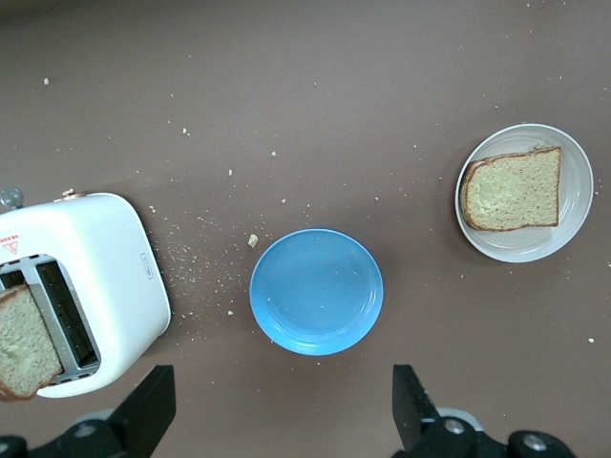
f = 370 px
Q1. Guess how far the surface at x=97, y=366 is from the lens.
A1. 42.1 centimetres

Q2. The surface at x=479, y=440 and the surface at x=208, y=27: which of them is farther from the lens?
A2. The surface at x=208, y=27

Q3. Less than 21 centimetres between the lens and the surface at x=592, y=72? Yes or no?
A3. No

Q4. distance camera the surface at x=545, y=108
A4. 52.3 centimetres

